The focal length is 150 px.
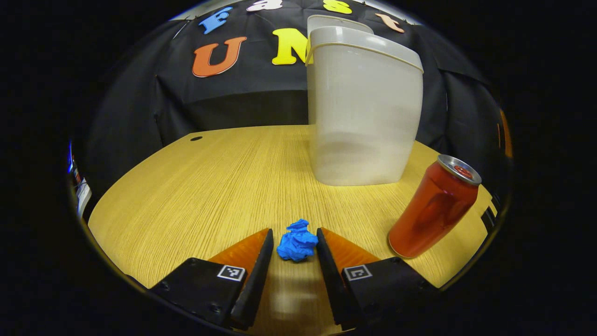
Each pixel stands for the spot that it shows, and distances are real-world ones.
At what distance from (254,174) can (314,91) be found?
190 mm

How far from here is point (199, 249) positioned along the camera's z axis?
11.9 cm

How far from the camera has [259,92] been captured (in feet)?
1.772

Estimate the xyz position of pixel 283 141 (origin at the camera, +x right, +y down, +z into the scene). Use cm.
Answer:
(-4.0, -10.4, 43.5)

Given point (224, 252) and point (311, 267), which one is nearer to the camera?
point (224, 252)

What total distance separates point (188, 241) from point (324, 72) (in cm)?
28.7

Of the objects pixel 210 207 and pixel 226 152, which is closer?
pixel 210 207

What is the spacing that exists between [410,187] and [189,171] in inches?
18.14

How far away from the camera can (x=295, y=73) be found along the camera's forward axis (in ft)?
1.693

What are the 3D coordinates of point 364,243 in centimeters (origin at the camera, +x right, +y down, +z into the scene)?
(7.5, 9.1, 13.6)

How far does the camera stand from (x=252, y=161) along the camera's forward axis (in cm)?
31.7

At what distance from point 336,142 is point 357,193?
0.321ft

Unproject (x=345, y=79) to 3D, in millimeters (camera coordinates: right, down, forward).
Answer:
(59, -127, 140)

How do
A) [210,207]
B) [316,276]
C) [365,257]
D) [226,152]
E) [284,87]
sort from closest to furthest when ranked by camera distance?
1. [365,257]
2. [316,276]
3. [210,207]
4. [226,152]
5. [284,87]

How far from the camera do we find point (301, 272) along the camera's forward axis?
110mm

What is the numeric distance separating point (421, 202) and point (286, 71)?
686 mm

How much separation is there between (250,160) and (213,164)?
8.8cm

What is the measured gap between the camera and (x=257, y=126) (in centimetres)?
62.9

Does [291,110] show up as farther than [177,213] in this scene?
Yes

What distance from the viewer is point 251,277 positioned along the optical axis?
0.066 m

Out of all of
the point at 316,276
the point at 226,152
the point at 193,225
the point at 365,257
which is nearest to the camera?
the point at 365,257

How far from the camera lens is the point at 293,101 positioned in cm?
57.5

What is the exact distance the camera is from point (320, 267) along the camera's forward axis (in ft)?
0.361
